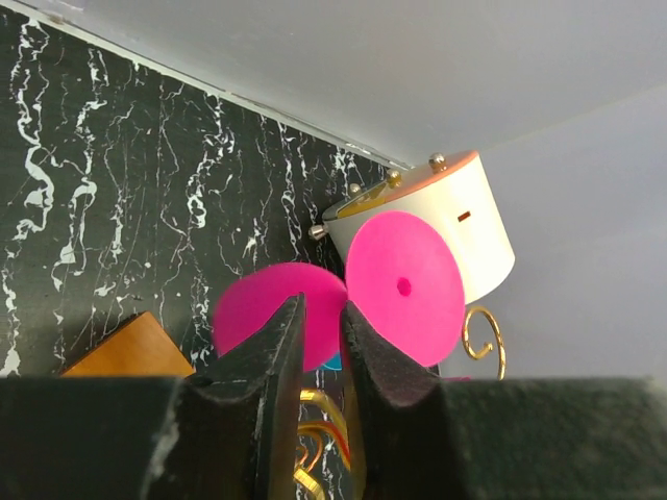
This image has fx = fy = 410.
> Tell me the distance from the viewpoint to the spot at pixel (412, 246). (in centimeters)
About 20.5 cm.
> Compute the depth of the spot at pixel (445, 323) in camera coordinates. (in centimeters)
Depth: 20.5 cm.
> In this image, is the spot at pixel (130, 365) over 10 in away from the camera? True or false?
true
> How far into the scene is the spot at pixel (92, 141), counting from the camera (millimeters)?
It's roughly 441 mm from the lens.
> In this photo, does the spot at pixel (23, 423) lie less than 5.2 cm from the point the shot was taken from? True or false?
true
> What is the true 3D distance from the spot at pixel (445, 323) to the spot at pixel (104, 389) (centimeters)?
Close to 19.0 cm.
